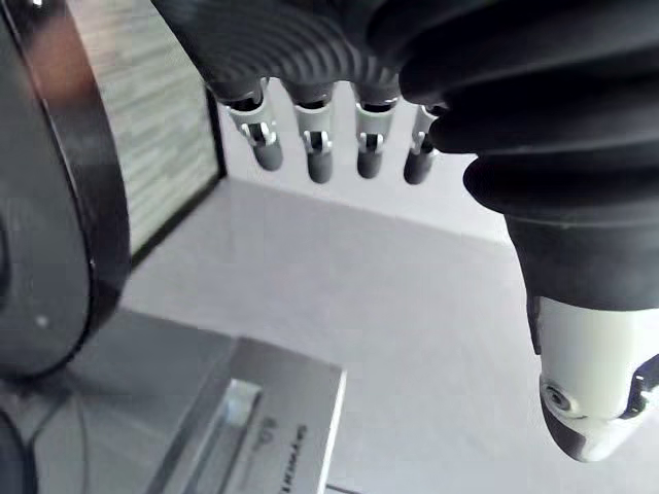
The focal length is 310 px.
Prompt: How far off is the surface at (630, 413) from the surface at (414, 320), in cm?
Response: 101 cm

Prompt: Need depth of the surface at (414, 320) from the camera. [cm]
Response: 109 cm

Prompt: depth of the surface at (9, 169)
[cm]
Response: 15 cm

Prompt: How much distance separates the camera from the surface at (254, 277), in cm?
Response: 110 cm

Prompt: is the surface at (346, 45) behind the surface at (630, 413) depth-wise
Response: no

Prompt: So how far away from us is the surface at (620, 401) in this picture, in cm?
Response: 11 cm

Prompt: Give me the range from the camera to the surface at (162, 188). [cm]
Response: 120 cm

